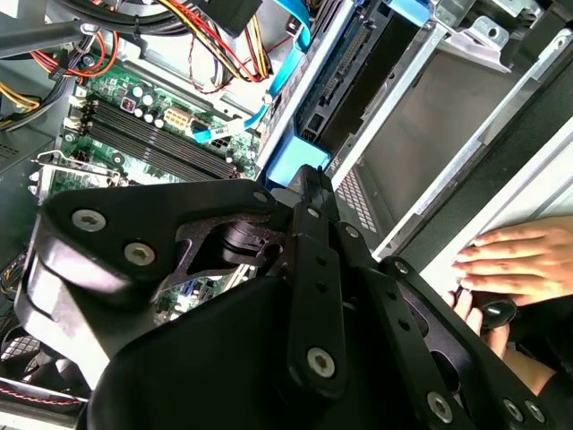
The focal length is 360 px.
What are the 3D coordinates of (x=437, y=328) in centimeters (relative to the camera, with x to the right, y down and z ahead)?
(4.6, 3.5, 10.6)

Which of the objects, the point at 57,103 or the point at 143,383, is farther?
the point at 57,103

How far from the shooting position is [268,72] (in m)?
0.278

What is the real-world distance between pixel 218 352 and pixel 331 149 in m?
0.132

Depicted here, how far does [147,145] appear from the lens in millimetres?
315

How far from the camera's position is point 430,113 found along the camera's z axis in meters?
0.250

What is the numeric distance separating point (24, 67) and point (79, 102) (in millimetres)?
62

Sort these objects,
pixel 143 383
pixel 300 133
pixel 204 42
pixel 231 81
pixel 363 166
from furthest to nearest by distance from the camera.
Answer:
pixel 363 166, pixel 231 81, pixel 204 42, pixel 300 133, pixel 143 383

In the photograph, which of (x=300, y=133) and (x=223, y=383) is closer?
(x=223, y=383)

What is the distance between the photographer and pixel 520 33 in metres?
0.141

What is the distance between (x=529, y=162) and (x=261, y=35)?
218 millimetres

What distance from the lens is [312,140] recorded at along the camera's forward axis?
0.177m

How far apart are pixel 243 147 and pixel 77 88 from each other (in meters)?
0.145

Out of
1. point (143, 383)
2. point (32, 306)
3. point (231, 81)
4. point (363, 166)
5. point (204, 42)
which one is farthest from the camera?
point (363, 166)

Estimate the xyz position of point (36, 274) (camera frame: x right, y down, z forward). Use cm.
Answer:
(-5.0, 1.2, 7.1)

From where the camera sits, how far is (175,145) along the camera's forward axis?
0.313 m

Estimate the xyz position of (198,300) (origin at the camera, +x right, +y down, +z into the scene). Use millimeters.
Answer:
(-103, 103, 417)

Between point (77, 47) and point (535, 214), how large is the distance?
46.3cm

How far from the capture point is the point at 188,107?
30.3 cm

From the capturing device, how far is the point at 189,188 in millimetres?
99

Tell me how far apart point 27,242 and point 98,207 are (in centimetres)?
37.0

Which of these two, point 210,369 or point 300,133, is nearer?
point 210,369

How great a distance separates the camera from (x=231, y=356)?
0.066 m
